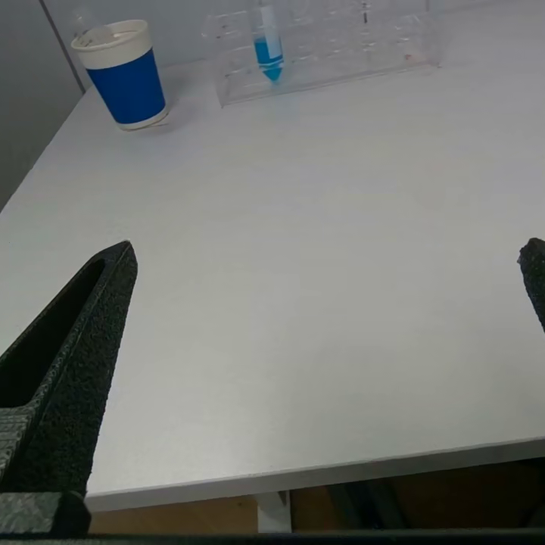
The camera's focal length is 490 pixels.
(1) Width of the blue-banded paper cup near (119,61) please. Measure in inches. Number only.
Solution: 2.6
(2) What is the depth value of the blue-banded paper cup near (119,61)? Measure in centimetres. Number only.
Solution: 47.7
